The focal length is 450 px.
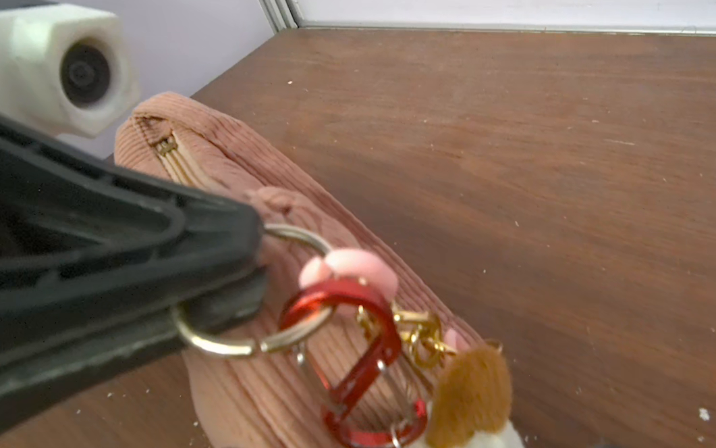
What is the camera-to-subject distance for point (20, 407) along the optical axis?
0.091 metres

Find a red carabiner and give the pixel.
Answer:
(372, 359)

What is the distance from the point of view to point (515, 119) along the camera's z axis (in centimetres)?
41.2

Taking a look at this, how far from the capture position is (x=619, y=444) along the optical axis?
0.198m

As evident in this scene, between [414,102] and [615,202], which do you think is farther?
[414,102]

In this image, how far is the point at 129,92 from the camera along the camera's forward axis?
0.166 metres

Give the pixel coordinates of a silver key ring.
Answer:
(227, 344)

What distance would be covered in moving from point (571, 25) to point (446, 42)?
15.3 centimetres

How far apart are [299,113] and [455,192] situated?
10.86 inches

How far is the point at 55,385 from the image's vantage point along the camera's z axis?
91 mm

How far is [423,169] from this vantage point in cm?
40.7

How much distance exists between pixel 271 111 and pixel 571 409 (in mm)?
498

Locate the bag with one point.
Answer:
[240,390]

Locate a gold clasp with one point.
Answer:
(420, 335)

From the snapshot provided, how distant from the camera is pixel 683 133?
12.53 inches

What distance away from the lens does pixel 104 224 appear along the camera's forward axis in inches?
4.47

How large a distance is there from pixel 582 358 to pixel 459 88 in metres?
0.322

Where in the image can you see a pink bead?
[349,269]

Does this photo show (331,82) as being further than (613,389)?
Yes

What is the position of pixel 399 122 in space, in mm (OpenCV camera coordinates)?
(47, -102, 478)

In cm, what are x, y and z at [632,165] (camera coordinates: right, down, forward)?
(20.4, -4.1, 31.5)

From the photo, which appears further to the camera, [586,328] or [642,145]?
[642,145]
